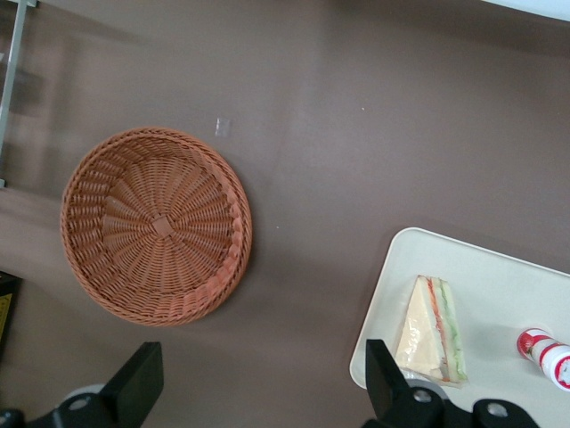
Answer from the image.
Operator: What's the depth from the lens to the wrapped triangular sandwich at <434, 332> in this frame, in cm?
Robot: Depth: 46.6 cm.
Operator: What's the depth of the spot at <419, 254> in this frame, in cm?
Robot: Depth: 52.7 cm.
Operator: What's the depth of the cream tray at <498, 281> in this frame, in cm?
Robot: Depth: 52.0 cm.
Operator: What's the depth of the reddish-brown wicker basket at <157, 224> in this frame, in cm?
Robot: Depth: 55.3 cm.
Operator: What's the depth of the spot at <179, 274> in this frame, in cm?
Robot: Depth: 55.3 cm.
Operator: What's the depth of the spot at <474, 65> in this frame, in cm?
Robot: Depth: 50.5 cm.
